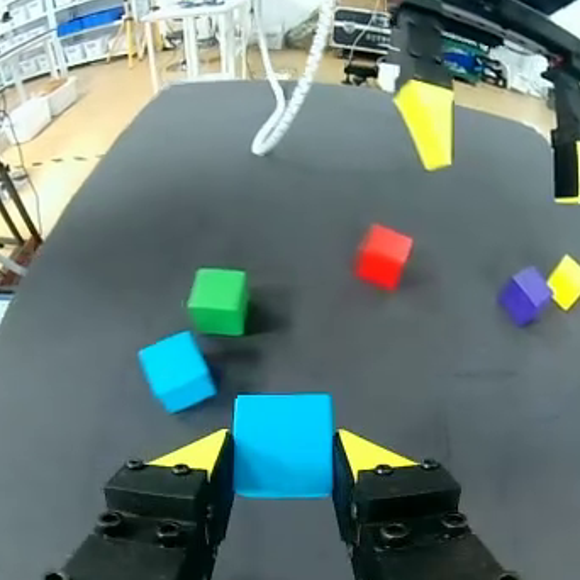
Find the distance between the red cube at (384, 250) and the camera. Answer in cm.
approx. 24.0 cm
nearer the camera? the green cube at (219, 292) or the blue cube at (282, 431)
the blue cube
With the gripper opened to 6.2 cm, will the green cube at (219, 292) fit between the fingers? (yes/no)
yes
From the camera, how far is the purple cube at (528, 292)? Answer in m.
approx. 0.227 m
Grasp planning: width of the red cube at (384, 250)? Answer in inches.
approx. 1.3 in
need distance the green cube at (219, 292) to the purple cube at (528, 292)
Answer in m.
approx. 0.219 m
